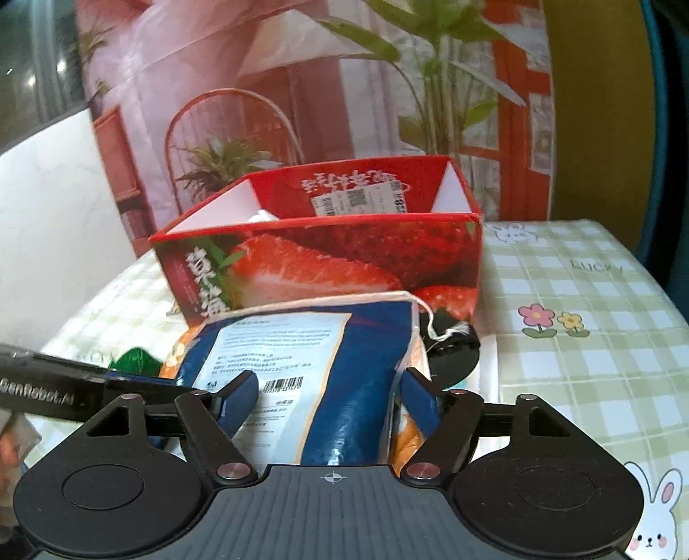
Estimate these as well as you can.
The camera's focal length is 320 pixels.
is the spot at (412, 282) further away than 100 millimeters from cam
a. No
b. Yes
b
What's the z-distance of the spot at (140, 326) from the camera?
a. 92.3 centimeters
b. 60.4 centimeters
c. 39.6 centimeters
c
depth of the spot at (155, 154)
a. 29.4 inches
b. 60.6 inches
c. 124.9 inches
a
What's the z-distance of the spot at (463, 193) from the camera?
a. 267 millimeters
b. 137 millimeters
a
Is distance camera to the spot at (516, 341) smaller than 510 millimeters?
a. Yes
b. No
a
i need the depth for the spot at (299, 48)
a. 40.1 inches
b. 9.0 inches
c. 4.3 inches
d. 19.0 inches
d
